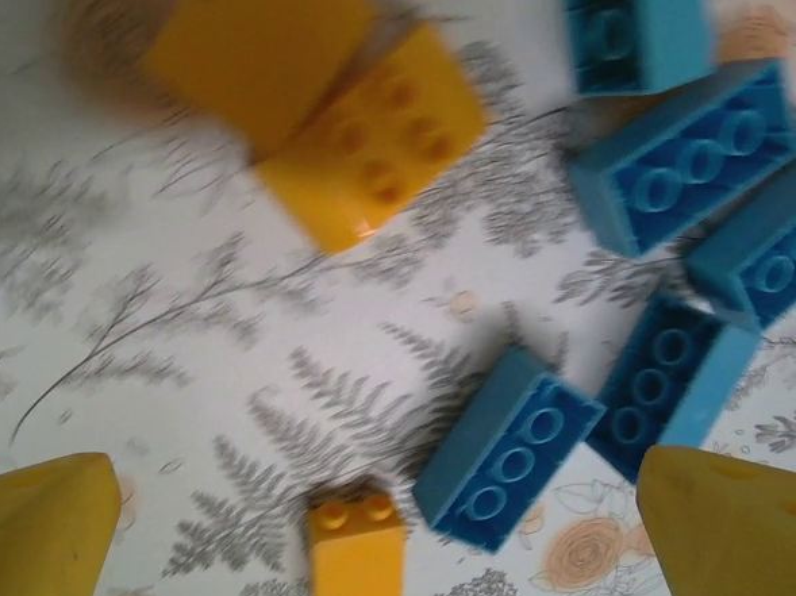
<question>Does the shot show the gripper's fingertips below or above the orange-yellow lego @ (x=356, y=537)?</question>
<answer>Above.</answer>
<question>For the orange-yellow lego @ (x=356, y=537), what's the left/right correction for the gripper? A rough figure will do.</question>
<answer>Left by 6 millimetres.</answer>
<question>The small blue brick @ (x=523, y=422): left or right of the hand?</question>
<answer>Right.</answer>
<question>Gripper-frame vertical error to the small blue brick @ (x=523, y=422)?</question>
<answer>Down by 42 millimetres.</answer>
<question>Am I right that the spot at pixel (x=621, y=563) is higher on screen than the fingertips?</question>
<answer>No.</answer>
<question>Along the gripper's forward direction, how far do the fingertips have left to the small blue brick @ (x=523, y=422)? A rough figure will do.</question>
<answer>62 millimetres.</answer>
